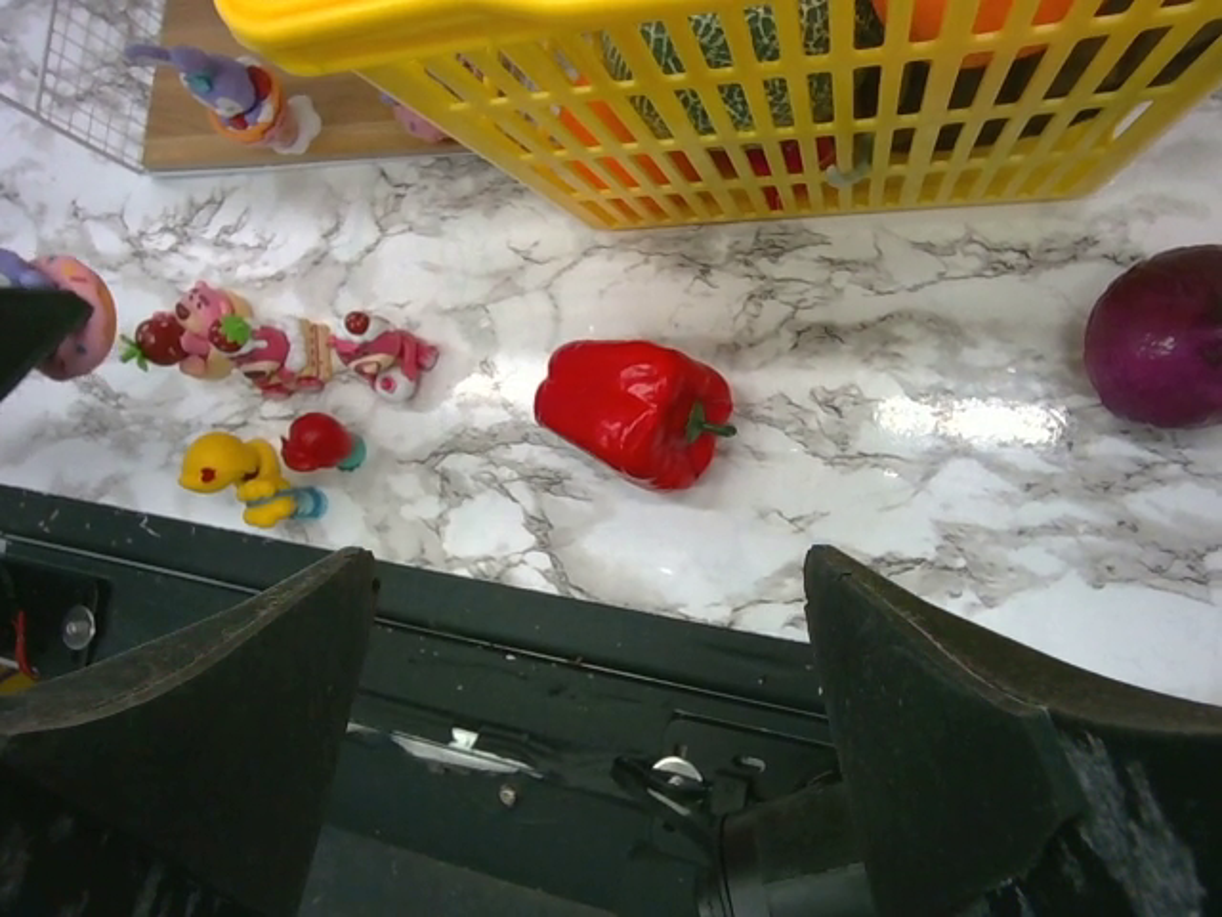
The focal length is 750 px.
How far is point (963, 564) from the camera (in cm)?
36.0
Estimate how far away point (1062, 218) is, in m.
0.36
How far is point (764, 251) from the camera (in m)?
0.40
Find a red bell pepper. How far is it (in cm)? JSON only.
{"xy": [646, 409], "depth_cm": 34.1}
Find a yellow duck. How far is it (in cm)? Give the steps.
Location: (218, 463)
Opposite edges: (191, 445), (317, 517)
Apparent span = √((317 - 191)² + (517 - 445)²) = 145 px
Physical span ≈ 8.4 cm
Depth = focal length · physical span / apparent span = 750 · 8.4 / 145 = 43.4 cm
